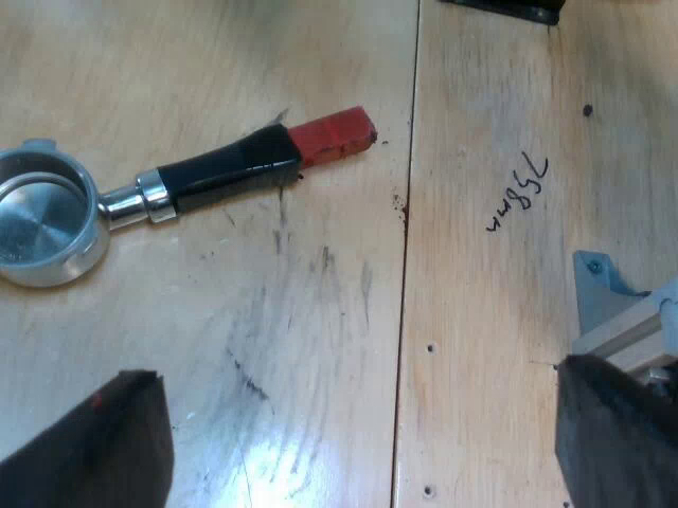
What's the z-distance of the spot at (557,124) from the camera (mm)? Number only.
414
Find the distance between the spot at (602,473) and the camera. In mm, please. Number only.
103
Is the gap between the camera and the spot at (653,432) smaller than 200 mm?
yes
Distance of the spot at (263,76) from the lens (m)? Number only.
0.386
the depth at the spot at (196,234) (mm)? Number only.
335
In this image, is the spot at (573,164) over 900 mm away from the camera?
no
